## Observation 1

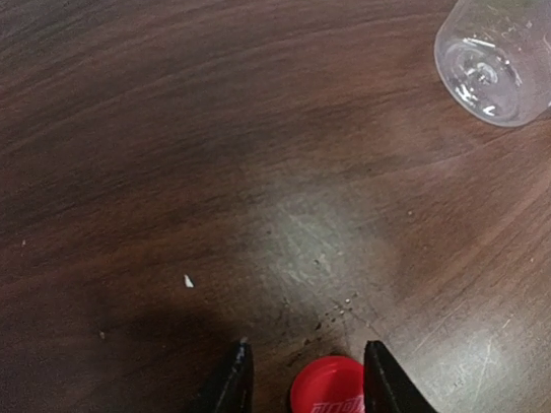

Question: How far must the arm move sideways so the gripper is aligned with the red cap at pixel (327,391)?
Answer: 6 millimeters to the right

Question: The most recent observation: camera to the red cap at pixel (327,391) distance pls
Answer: about 93 millimeters

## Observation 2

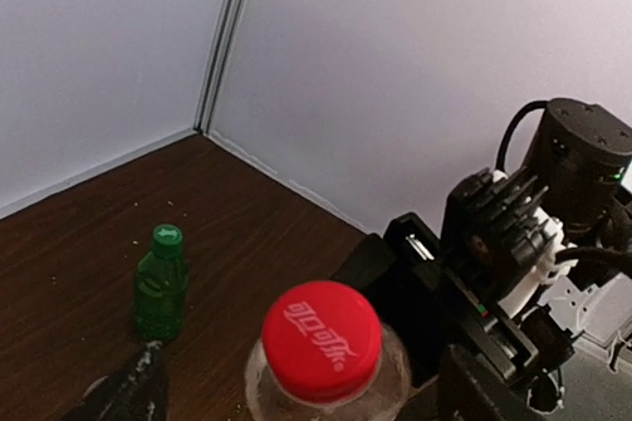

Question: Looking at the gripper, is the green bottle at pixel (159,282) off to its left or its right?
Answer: left

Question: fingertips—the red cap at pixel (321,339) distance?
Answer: about 9 millimeters

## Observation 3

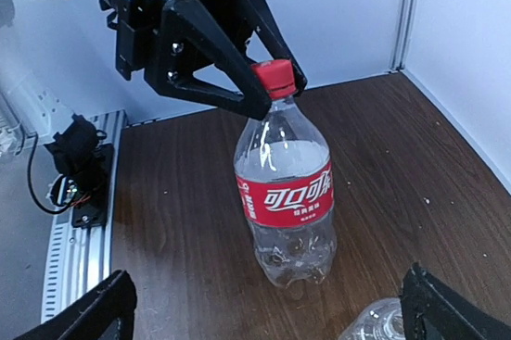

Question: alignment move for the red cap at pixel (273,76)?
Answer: 3 millimeters to the right, 43 millimeters up

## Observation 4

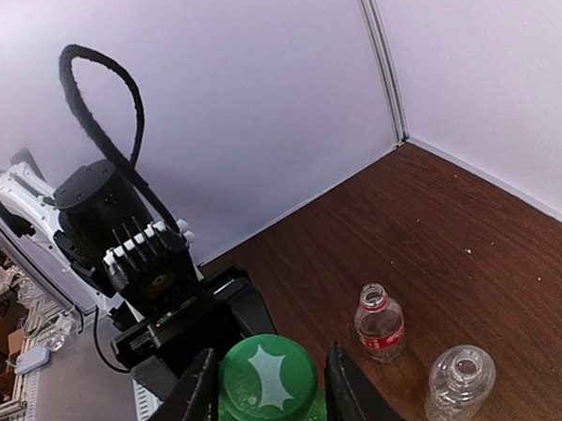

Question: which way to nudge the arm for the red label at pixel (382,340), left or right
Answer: right

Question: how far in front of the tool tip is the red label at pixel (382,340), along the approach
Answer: about 181 millimeters

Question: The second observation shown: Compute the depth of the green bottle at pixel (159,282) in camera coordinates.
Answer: about 401 millimeters

